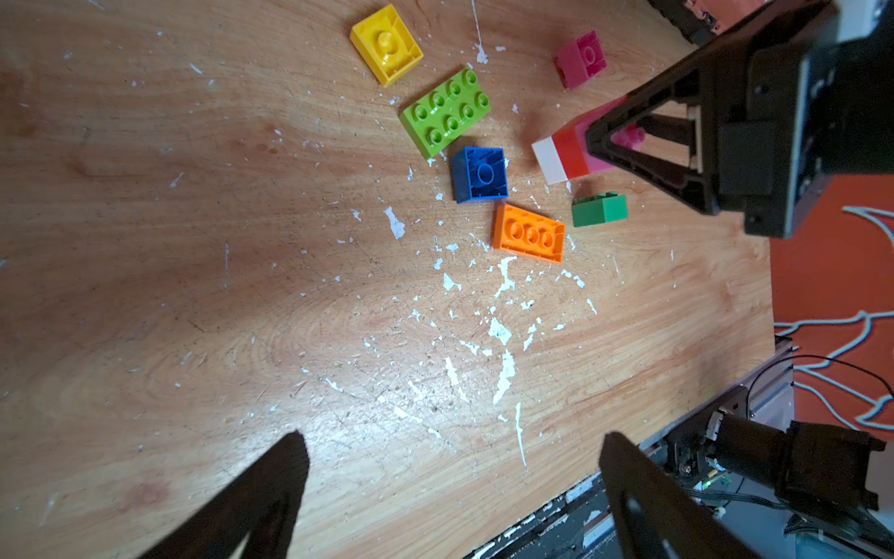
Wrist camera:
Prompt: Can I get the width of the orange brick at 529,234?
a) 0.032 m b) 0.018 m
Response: a)

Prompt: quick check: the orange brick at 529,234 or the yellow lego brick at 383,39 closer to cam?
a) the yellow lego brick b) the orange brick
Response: a)

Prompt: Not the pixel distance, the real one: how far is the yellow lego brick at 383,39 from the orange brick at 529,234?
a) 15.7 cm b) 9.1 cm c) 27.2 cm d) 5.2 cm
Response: a)

